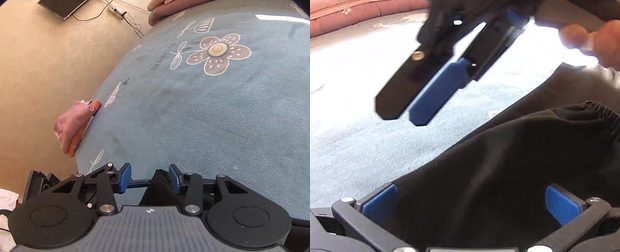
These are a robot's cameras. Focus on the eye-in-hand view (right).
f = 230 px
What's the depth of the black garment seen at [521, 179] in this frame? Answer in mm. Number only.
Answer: 178
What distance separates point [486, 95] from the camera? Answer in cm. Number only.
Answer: 31.2
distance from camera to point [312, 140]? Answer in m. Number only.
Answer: 0.242
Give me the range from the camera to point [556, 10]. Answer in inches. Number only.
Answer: 5.1
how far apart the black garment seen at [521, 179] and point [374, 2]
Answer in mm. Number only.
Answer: 856
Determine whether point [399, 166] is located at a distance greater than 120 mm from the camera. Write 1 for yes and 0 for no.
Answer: 1
